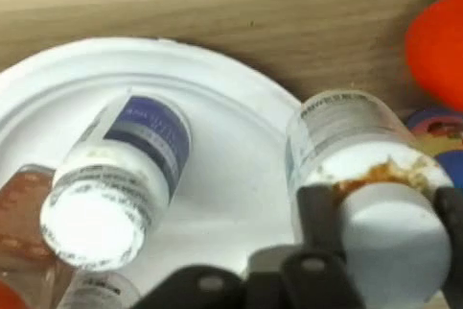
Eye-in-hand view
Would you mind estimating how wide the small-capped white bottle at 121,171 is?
4.3 cm

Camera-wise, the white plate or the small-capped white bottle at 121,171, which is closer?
the small-capped white bottle

